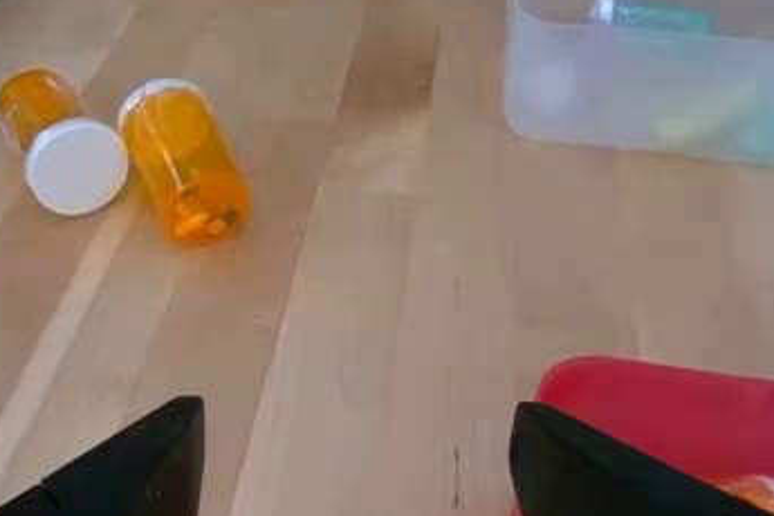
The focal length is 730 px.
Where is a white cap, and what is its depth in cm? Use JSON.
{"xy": [77, 160], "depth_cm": 31.9}
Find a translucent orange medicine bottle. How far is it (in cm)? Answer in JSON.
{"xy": [171, 135], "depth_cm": 31.7}
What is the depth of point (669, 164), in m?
0.359
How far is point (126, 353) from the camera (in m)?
0.289
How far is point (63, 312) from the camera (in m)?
0.302
